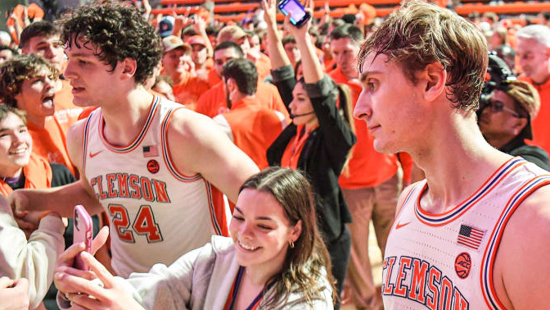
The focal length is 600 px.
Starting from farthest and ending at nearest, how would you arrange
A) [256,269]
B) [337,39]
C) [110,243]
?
[337,39]
[110,243]
[256,269]

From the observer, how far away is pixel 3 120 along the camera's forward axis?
2777 millimetres

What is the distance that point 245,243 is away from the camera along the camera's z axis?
6.50ft

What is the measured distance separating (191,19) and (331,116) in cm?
609

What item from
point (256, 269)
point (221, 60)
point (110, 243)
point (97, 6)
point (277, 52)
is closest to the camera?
point (256, 269)

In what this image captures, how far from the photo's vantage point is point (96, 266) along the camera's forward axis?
1355mm

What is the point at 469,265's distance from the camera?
1.23 metres

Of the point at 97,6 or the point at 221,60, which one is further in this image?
the point at 221,60

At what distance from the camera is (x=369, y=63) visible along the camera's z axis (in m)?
1.44

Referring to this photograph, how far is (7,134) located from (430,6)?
212 centimetres

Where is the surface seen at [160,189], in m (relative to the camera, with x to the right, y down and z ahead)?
(-0.46, 0.14, 2.38)

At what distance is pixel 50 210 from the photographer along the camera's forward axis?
2.43 m

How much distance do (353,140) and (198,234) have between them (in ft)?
4.70

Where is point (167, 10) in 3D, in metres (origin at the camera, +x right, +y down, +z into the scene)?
(-3.55, -4.77, 19.69)

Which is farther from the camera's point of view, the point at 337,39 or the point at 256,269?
the point at 337,39

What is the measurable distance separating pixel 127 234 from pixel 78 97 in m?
0.60

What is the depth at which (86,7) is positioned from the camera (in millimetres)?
2461

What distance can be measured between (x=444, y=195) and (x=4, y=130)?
215cm

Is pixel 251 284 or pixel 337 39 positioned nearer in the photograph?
pixel 251 284

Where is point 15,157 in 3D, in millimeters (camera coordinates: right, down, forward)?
(-1194, 13, 2753)

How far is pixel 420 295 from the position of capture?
1370 mm

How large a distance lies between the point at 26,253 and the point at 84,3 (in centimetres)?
125

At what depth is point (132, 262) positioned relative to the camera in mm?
2514
